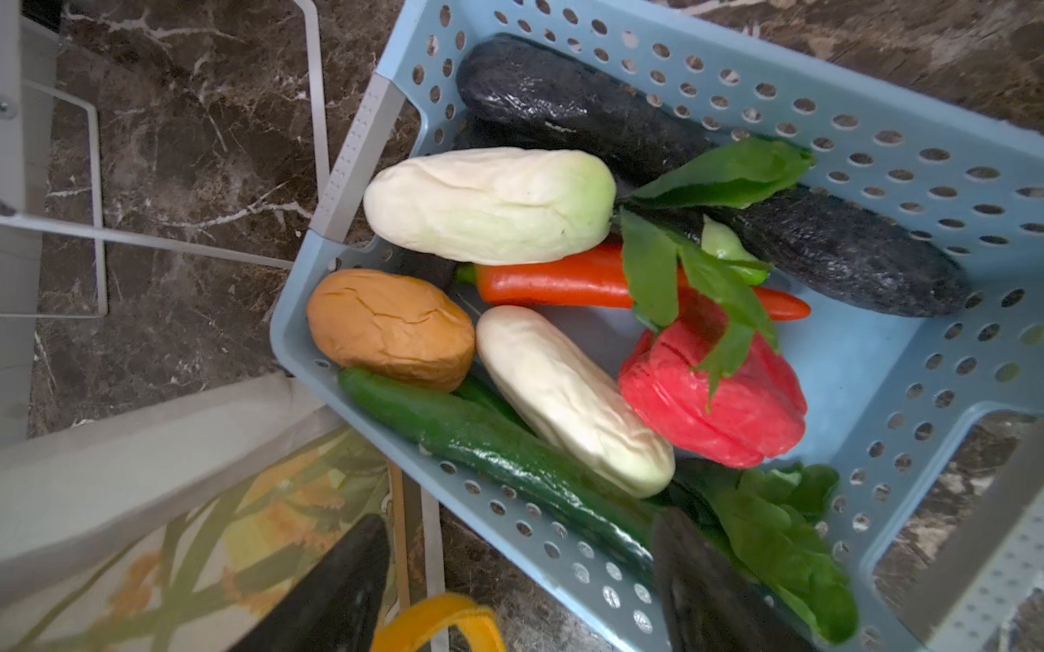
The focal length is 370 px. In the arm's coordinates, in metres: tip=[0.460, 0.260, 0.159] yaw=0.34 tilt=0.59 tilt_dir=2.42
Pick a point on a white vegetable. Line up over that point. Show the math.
White vegetable: at (569, 395)
Where the gripper would land: (575, 440)
Error right in the picture ≈ -0.003 m
Error up in the picture ≈ 0.020 m
Picture right, in the arm's axes = (cos(yaw), sin(yaw)) = (cos(0.34), sin(0.34)) = (0.943, 0.333)
Picture up, in the arm's axes = (-sin(yaw), cos(yaw)) = (-0.333, 0.943)
Move = error right * picture right + error up * picture up = -0.003 * (0.943, 0.333) + 0.020 * (-0.333, 0.943) = (-0.009, 0.018) m
Goal = tip + move = (0.460, 0.260) + (-0.009, 0.018) = (0.451, 0.278) m
Distance to move = sqrt((-0.009)^2 + 0.018^2) = 0.02012 m
Already lined up (within 0.02 m)? 0.02012 >= 0.02, so no
